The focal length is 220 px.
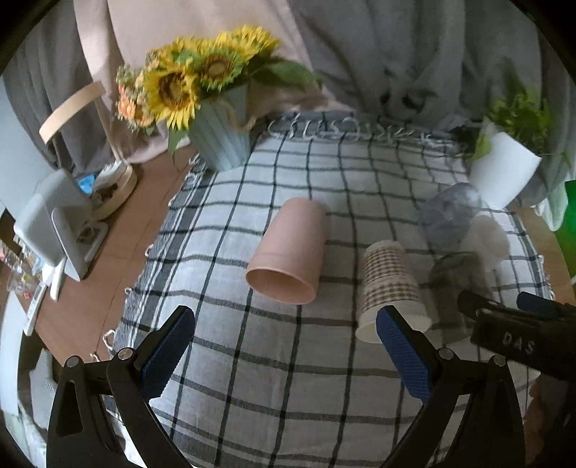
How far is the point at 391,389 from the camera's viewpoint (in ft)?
0.567

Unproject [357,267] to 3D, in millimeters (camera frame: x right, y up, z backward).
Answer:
(88, -28, -261)

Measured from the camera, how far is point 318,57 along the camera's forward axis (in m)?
0.350

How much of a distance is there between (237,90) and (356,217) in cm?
27.1

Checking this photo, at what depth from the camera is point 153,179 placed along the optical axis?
0.450 metres

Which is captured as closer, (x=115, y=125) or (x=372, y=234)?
(x=372, y=234)

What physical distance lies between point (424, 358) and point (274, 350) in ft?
0.592

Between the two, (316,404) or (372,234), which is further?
(372,234)

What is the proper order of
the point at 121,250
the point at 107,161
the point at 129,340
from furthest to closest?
the point at 107,161 → the point at 121,250 → the point at 129,340

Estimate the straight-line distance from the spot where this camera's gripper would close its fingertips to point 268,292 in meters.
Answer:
0.117

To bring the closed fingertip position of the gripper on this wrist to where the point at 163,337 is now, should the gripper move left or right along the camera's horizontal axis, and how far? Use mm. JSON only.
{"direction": "left", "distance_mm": 51}

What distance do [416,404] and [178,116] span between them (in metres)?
0.448

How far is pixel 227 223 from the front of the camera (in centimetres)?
32.4

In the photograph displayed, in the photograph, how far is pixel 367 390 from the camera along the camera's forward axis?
0.583 ft

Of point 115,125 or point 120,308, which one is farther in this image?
point 115,125

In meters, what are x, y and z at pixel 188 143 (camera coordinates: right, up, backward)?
(-0.266, 0.276, -0.519)

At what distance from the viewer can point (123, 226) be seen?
0.368m

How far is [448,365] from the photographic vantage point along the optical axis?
55 millimetres

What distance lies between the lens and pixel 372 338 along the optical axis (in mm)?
196

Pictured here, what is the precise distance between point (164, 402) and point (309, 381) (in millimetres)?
173

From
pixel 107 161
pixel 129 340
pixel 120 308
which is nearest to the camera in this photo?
pixel 129 340

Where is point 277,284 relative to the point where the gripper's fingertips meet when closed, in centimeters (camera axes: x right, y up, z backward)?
(-0.9, -1.1, -11.5)

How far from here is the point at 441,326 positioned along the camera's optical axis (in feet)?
0.655

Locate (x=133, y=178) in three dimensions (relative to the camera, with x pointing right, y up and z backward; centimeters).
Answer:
(-37.7, 16.2, -43.5)

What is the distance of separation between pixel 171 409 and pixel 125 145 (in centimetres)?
66.6

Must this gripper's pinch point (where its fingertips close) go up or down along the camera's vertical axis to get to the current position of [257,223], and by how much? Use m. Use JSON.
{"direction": "up", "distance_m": 0.064}

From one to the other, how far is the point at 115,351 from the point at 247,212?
300mm
